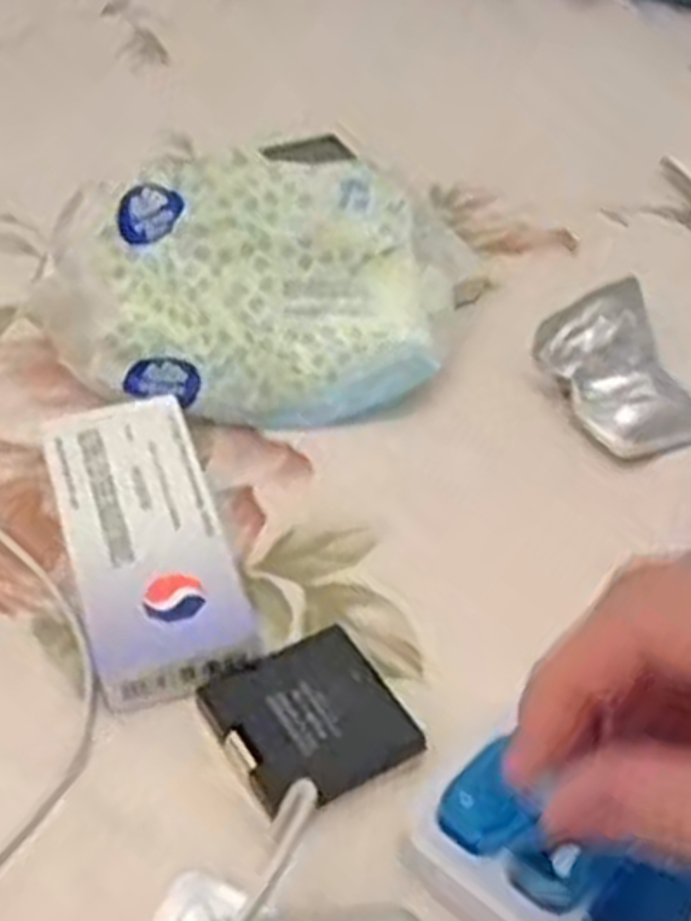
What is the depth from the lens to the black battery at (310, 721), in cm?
35.9
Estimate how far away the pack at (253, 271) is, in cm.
47.5
